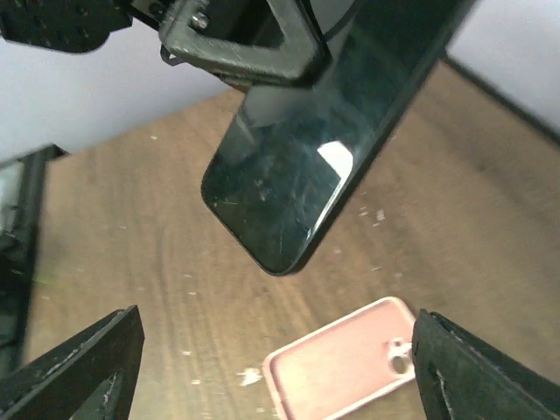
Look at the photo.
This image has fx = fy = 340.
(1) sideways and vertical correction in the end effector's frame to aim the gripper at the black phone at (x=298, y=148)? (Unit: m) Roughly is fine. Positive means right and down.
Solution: (0.01, -0.04)
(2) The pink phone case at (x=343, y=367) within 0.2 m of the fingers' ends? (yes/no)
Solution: No
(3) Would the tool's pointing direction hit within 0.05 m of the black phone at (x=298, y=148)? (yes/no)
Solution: Yes
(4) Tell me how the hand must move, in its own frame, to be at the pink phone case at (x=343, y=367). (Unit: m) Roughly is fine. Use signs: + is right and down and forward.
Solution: (0.06, 0.20, 0.16)
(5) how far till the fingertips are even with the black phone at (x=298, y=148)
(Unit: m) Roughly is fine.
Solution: 0.06
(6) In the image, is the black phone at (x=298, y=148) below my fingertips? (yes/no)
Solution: No
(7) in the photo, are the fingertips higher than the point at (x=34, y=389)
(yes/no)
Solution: Yes
